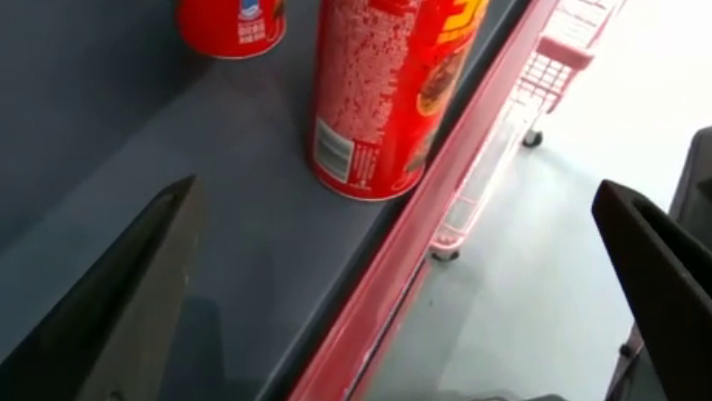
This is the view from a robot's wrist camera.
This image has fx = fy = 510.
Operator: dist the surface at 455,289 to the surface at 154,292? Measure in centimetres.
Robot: 121.7 cm
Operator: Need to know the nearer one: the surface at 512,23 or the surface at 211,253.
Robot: the surface at 211,253
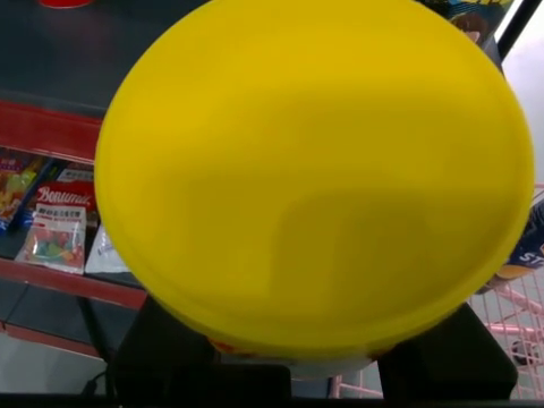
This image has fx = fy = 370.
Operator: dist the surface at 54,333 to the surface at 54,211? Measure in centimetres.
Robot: 47.8 cm
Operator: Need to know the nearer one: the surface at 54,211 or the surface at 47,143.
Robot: the surface at 47,143
